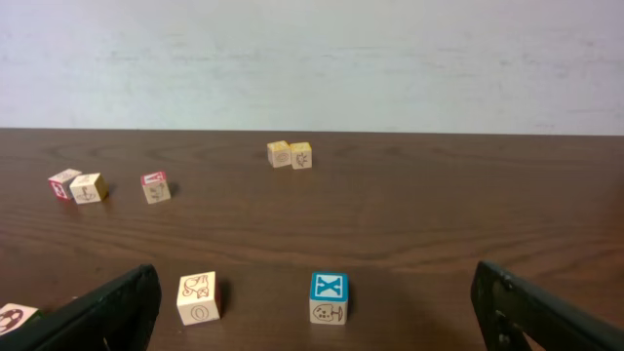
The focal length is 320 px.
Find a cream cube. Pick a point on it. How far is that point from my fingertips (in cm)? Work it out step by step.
Where the fingertips would meet: pixel (308, 290), depth ≈ 9.5 cm
Cream cube: pixel (90, 188), depth ≈ 41.0 cm
Ahead = object depth - fingertip depth = 41.0 - 9.5 = 31.5 cm
Right of the fingertips ≈ -28.6 cm
Down from the fingertips ≈ -1.6 cm
Straight-line distance = sqrt(ahead^2 + right^2 + down^2) = sqrt(31.5^2 + (-28.6)^2 + (-1.6)^2) = 42.6 cm
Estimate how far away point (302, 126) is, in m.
0.602
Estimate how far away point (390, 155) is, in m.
0.526
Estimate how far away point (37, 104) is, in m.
0.633
